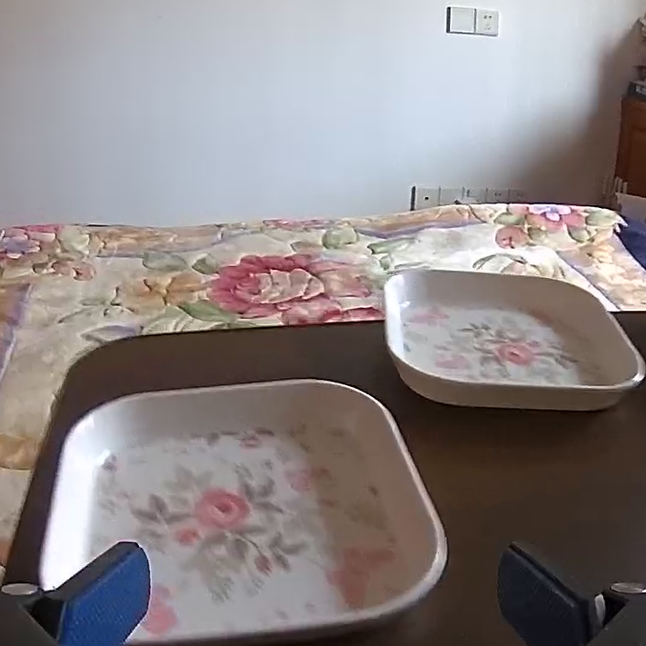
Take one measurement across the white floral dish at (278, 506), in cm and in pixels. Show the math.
Real span: about 15.3 cm
Edges: (45, 532), (427, 495)
Span in pixels = sqrt((427 - 45)^2 + (532 - 495)^2) = 384 px
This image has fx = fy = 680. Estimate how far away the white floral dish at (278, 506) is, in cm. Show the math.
Depth = focal length * real span / span in pixels = 680 * 15.3 / 384 = 27.1 cm
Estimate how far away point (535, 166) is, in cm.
214.4
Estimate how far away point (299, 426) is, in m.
0.337
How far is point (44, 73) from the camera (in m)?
1.705
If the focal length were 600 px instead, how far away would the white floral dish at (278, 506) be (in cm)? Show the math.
Depth = focal length * real span / span in pixels = 600 * 15.3 / 384 = 23.9 cm
